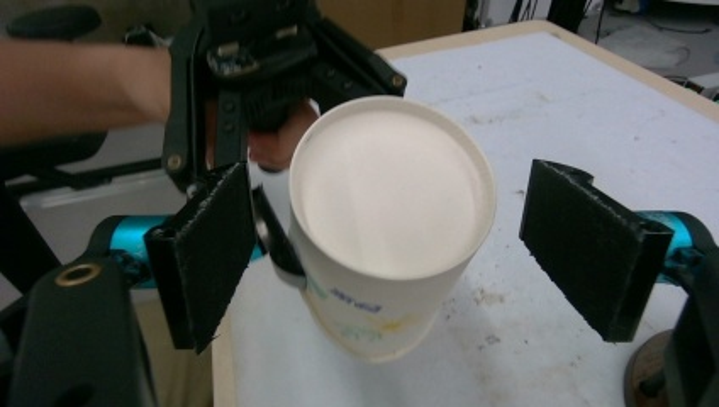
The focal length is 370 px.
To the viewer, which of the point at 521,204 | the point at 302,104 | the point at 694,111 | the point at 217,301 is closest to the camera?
the point at 217,301

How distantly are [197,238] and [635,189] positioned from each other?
0.372m

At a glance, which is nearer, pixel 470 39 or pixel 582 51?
pixel 582 51

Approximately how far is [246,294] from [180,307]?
0.218 m

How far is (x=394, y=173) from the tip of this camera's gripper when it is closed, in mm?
17

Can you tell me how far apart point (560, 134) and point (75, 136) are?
48.0 cm

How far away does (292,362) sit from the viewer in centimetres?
23.5

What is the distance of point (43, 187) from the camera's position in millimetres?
1311

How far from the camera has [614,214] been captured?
0.229 feet

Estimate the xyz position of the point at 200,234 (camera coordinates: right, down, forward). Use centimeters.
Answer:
(-3.1, 0.6, 7.3)

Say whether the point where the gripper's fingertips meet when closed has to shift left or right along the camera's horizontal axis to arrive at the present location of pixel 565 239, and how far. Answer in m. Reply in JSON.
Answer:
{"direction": "right", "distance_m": 0.037}

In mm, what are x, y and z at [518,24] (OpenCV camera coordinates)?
(278, -312, 641)

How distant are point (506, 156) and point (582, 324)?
17.8 cm

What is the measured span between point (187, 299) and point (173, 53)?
0.132 metres

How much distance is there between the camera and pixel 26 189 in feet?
4.217

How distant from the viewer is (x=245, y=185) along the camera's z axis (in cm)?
9.4

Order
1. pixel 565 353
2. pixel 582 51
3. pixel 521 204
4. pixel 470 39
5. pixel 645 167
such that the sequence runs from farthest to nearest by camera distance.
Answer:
1. pixel 470 39
2. pixel 582 51
3. pixel 645 167
4. pixel 521 204
5. pixel 565 353

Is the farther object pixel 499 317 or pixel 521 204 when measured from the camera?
pixel 521 204

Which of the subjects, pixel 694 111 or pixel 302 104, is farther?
pixel 694 111

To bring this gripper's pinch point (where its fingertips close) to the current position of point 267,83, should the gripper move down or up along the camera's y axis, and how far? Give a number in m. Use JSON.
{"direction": "up", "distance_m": 0.061}

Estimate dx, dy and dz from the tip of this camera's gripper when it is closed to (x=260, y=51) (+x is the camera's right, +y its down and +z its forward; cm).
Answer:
(-5.3, -7.4, 5.1)

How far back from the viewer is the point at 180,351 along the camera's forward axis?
0.347 meters

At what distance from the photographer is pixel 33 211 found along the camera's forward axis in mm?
1277

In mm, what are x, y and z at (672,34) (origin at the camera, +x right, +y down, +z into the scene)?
(1853, -995, 2168)

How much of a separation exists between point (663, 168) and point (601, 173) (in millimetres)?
58

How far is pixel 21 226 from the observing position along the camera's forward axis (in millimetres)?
406

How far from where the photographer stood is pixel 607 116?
403mm
